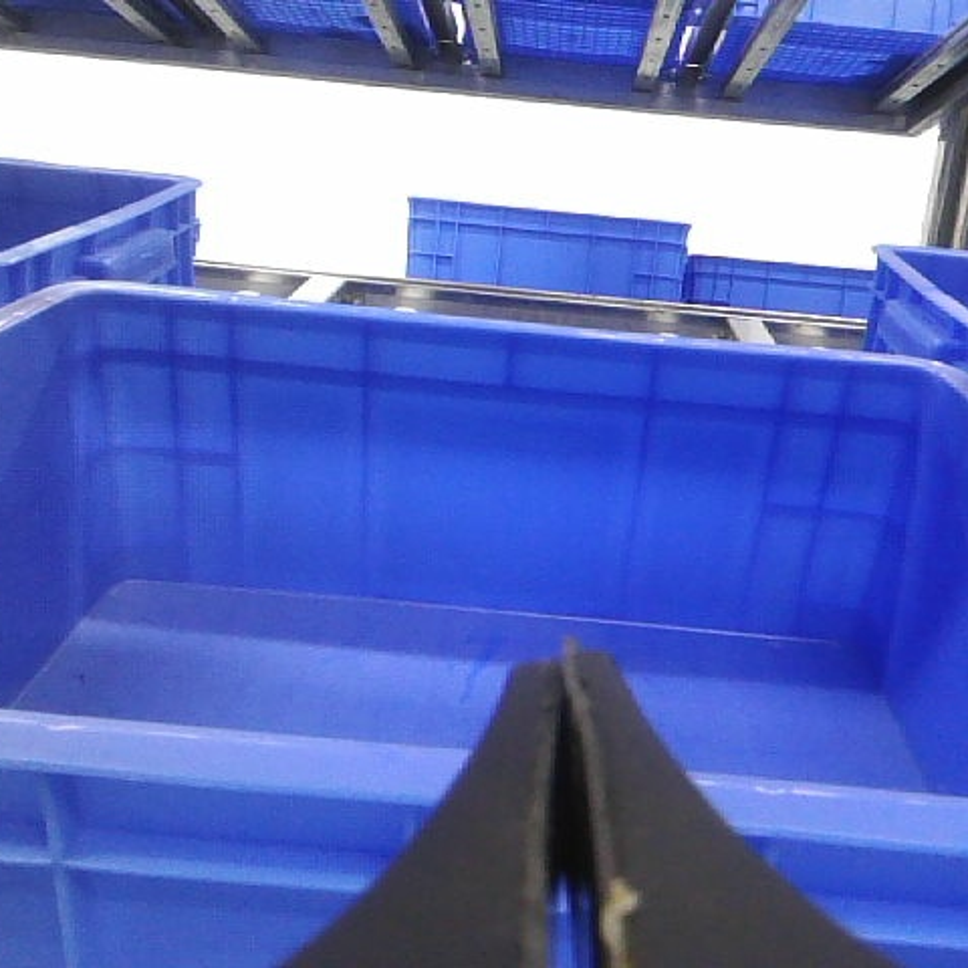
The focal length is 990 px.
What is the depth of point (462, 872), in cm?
7.2
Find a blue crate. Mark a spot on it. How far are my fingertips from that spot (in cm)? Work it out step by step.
Where the fingertips would meet: at (570, 733), depth ≈ 11.7 cm
Blue crate: at (458, 240), depth ≈ 152.3 cm
Forward = object depth − fingertip depth = 152.3 − 11.7 = 140.6 cm
Right of the fingertips ≈ -13.5 cm
Down from the fingertips ≈ -36.9 cm
Distance = √(forward² + right² + down²) = √(140.6² + (-13.5)² + (-36.9)²) = 146.0 cm
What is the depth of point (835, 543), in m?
0.513
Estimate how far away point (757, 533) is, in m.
0.512
